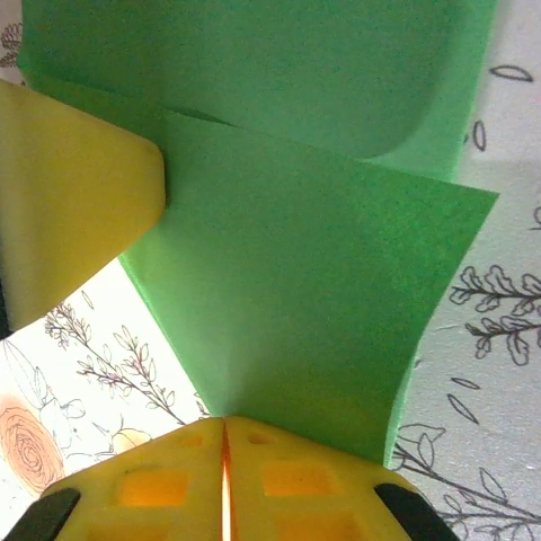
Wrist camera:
required end effector move to reach the green paper at (295, 267) = Right: 12 mm, up: 40 mm, forward: 0 mm.
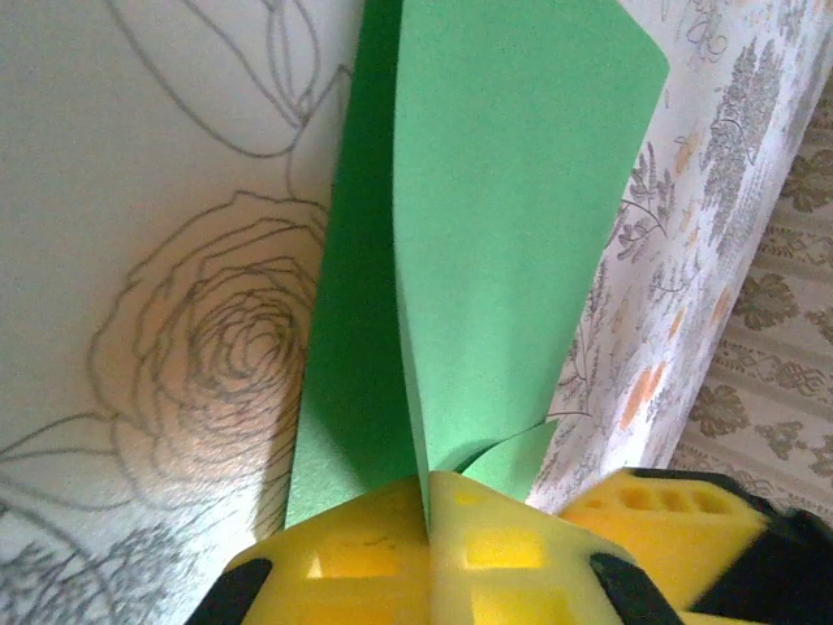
required end effector move to reach the green paper at (525, 107) = Right: 17 mm, up: 65 mm, forward: 29 mm.
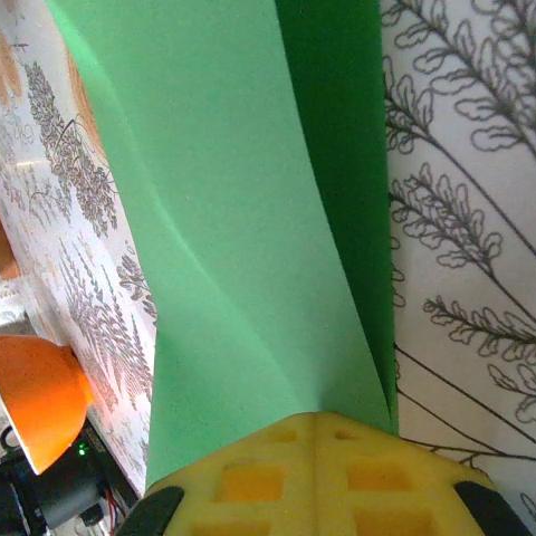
required end effector move to reach the green sheet at (261, 341) = Left: 13 mm, up: 15 mm, forward: 12 mm.
